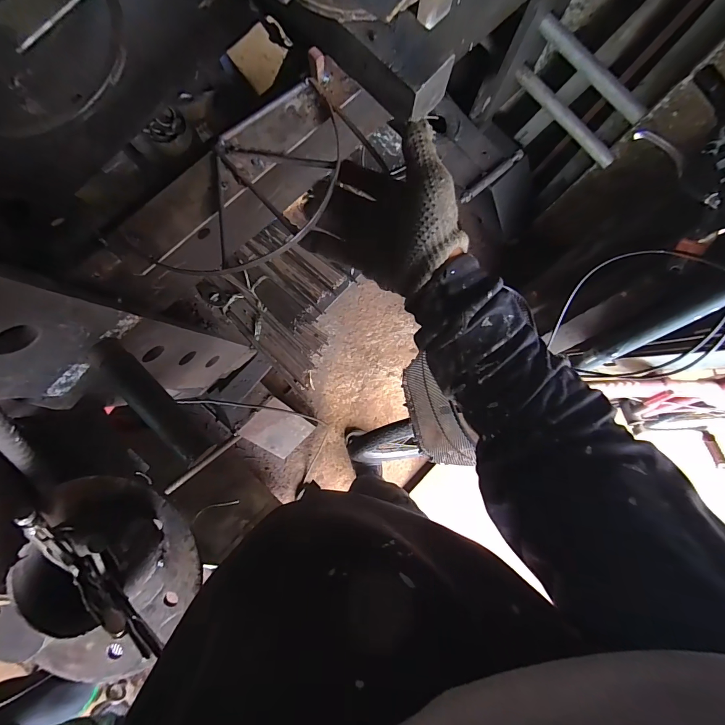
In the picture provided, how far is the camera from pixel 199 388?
72.2 cm

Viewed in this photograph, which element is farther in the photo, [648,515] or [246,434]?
[246,434]

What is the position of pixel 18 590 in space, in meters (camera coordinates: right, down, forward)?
(-0.345, 0.229, 0.358)

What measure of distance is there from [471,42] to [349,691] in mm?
732

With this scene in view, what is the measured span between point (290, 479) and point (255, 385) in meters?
0.444

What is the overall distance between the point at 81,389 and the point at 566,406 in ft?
1.637

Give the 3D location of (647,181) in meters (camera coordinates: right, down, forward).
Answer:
(0.628, -0.398, 0.786)

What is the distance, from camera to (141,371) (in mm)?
370

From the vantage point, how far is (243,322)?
885 millimetres

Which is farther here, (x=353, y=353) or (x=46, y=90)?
(x=353, y=353)

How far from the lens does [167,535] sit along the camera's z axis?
1.433 feet

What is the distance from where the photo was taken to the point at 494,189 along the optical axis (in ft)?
3.558

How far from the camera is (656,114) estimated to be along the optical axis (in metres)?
0.723

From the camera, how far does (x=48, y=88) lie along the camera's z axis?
1.324 ft

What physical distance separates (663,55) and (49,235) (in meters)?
1.126

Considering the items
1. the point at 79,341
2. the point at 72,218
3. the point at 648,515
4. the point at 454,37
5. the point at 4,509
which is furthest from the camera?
the point at 72,218

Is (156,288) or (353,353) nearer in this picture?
(156,288)

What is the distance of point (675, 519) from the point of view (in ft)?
0.709

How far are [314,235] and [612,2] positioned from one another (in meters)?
0.937

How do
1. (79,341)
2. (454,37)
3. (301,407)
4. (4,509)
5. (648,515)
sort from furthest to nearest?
(301,407) → (454,37) → (4,509) → (79,341) → (648,515)

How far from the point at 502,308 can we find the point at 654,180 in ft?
2.526

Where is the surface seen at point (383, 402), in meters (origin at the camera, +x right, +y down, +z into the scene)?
(0.075, 0.147, 1.301)

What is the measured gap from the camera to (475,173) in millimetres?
905
